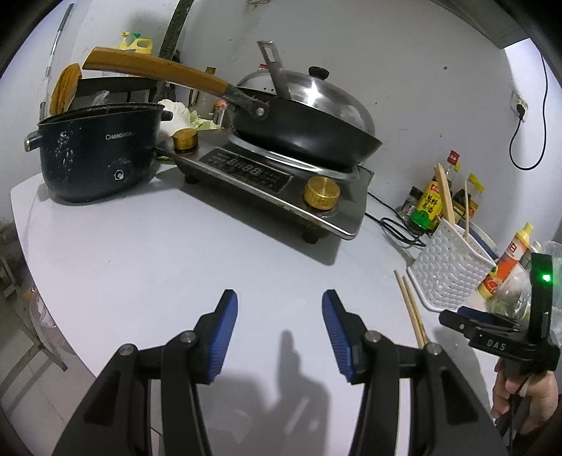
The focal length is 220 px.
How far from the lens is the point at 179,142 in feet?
0.891

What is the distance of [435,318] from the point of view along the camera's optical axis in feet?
0.814

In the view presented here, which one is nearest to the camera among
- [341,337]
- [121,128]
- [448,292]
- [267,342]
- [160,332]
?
[341,337]

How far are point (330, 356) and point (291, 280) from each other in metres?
0.096

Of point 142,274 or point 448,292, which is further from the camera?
point 448,292

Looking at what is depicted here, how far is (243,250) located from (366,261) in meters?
0.192

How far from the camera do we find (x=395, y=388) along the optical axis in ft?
0.158

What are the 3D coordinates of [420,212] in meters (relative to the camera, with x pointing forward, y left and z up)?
(0.499, -0.392, 0.073)

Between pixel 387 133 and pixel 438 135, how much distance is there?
176mm

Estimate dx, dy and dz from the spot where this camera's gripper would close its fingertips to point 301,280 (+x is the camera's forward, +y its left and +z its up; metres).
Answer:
(0.110, -0.026, -0.013)

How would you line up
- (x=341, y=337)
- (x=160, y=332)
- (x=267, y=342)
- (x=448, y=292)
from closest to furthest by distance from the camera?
(x=341, y=337) < (x=160, y=332) < (x=267, y=342) < (x=448, y=292)

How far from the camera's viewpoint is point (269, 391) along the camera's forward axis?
132mm

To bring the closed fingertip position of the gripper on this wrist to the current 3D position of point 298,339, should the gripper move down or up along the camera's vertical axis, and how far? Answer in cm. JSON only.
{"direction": "down", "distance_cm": 5.5}

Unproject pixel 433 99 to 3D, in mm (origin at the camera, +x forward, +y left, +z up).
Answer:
(423, -476, 429)

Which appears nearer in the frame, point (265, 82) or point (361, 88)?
point (265, 82)

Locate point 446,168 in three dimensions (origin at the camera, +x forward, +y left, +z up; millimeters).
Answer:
(435, -462, 195)

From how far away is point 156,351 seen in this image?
0.230ft

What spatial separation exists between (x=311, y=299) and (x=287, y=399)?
0.112 metres

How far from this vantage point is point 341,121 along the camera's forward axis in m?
0.252

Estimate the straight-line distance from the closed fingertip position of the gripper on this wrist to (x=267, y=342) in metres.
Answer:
0.064

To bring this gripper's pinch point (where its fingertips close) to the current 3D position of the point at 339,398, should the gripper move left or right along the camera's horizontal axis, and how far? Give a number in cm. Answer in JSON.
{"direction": "right", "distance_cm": 5.1}

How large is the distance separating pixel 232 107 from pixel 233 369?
0.340 m

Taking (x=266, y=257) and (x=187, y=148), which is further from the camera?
(x=187, y=148)

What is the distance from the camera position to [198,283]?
19.4 cm

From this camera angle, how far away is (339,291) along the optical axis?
24.4 centimetres

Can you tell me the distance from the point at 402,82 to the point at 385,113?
0.419 ft

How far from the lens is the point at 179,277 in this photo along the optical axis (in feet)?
0.628
